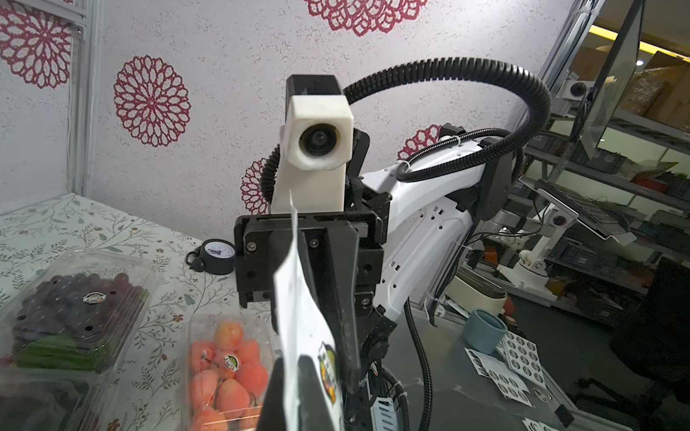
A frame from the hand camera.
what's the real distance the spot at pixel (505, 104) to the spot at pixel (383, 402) 24.5 inches.
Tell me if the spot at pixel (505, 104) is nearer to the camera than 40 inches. Yes.
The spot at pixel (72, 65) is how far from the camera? 23.3 inches.
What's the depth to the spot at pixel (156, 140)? 26.9 inches.
